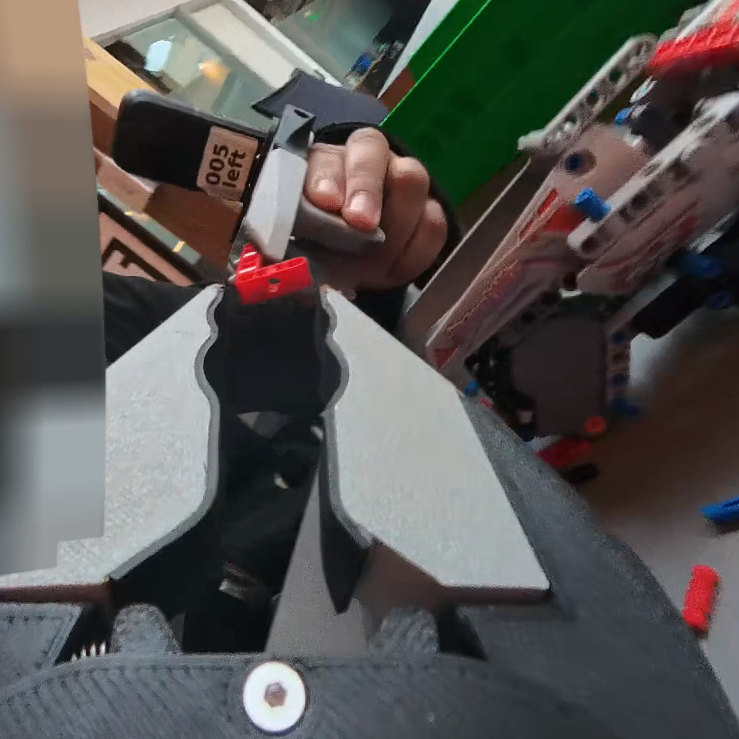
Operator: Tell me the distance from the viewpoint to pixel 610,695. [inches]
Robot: 2.4 inches
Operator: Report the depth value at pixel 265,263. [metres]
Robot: 0.169 metres
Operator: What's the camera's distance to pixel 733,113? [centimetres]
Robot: 15.2 centimetres
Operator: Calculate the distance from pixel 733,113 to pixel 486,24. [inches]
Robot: 10.7 inches
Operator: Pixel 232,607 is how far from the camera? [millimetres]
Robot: 339 millimetres
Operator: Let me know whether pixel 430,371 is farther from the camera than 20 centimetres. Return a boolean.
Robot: false
